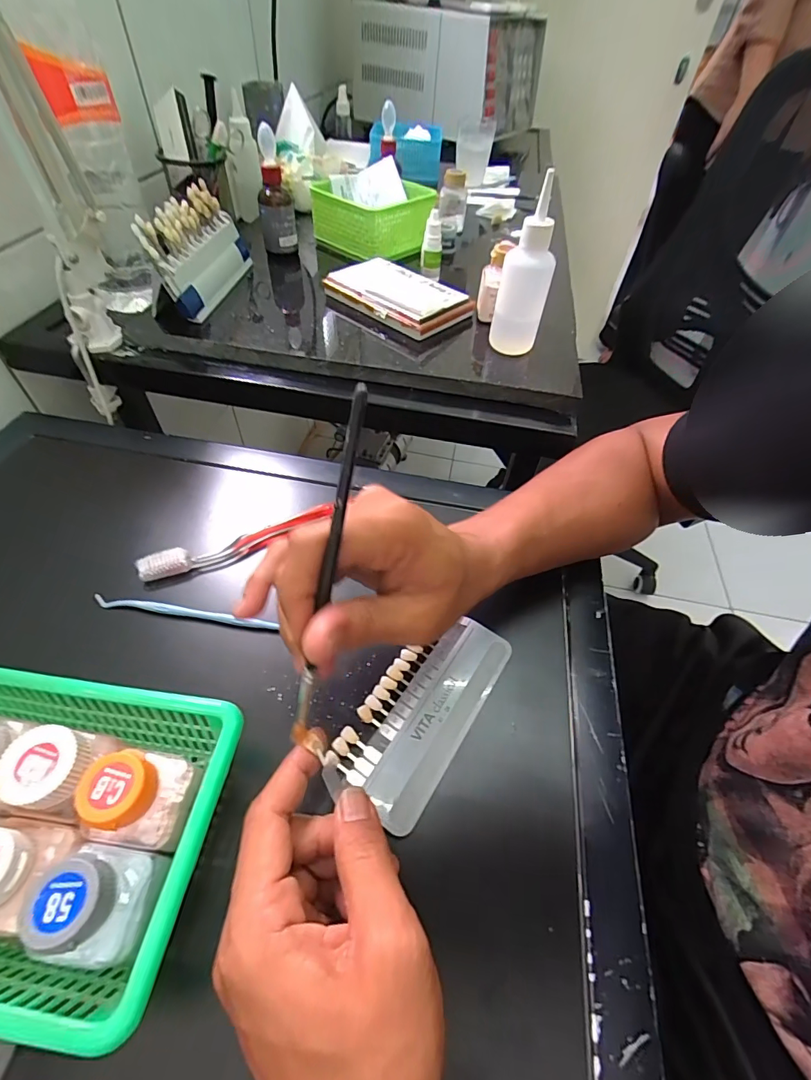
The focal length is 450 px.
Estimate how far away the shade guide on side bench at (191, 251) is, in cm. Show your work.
Edge pixels: (165, 200), (223, 301)
Real span parallel to the image plane ≈ 12.8 cm
Span in the image = sqrt((223 - 165)^2 + (301 - 200)^2) = 116 px
Distance = focal length * real span / span in the image = 450 * 12.8 / 116 = 49.7 cm
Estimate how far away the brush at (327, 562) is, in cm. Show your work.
Edge pixels: (362, 382), (296, 744)
Real span parallel to the image plane ≈ 16.6 cm
Span in the image = sqrt((362 - 296)^2 + (744 - 382)^2) = 368 px
Distance = focal length * real span / span in the image = 450 * 16.6 / 368 = 20.3 cm
